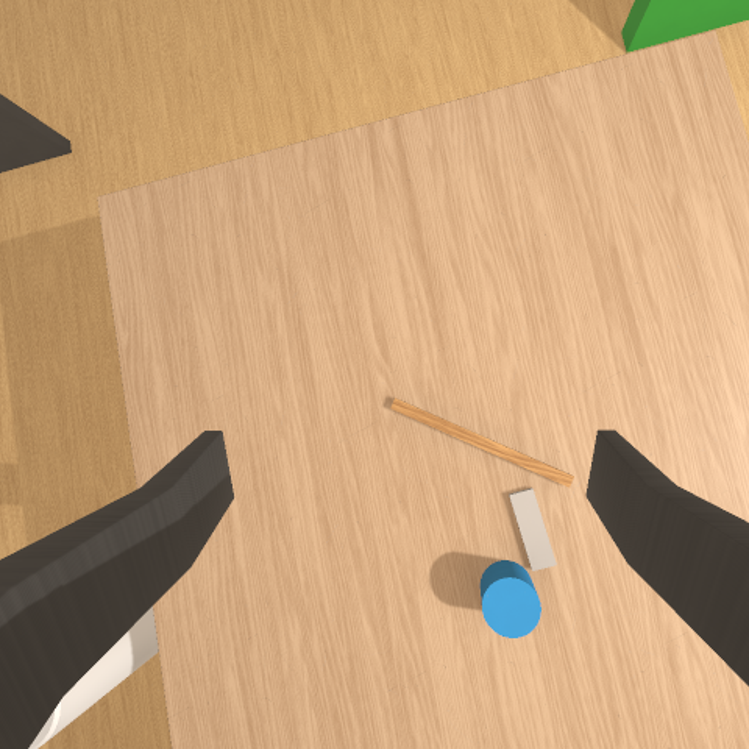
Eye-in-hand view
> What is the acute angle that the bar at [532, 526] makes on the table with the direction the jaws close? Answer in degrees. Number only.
74
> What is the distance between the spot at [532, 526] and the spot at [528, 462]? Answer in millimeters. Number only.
58
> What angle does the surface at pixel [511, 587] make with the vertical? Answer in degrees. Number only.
89
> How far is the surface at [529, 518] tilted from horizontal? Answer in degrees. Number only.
0
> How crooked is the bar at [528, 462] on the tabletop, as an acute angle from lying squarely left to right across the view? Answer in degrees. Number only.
24
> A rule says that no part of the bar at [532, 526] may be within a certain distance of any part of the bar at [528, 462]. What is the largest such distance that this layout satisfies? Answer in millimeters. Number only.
15
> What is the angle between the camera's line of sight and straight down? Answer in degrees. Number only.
13
